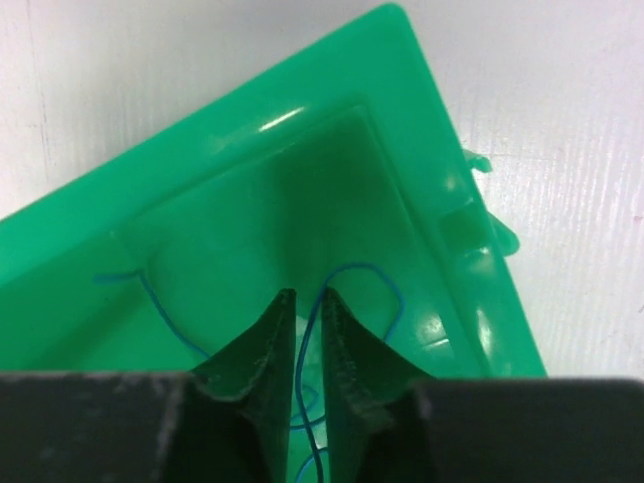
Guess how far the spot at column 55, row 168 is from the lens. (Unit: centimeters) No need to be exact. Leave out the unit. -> 15
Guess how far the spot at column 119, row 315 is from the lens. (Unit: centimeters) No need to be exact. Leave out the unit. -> 15
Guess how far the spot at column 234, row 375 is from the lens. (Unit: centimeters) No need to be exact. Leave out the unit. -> 8
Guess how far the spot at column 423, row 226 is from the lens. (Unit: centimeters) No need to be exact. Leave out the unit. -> 7
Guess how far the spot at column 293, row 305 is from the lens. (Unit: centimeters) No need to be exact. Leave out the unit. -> 13
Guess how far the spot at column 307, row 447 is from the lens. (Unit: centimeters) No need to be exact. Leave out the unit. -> 18
